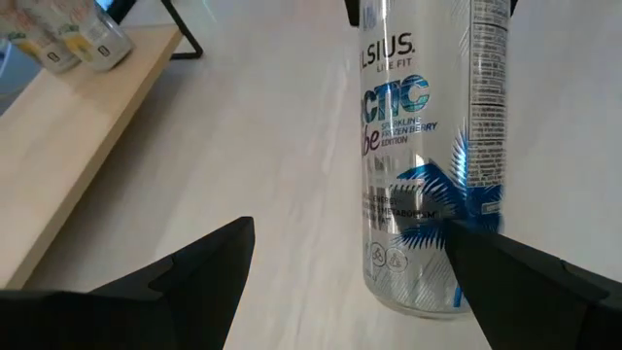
- The point at <67, 317> is how far from the camera? (Unit: centimeters)
- 3.9 centimetres
- From the camera's point of view, which is nearer: the point at <519, 207> or the point at <429, 196>?
- the point at <429, 196>
- Is the point at <490, 264> set back farther from the camera than the point at <123, 122>? (Y/N)
- N
- How far does the point at <543, 223> lie from the point of view of this shot? (Unit: centimeters)
- 21.4 centimetres
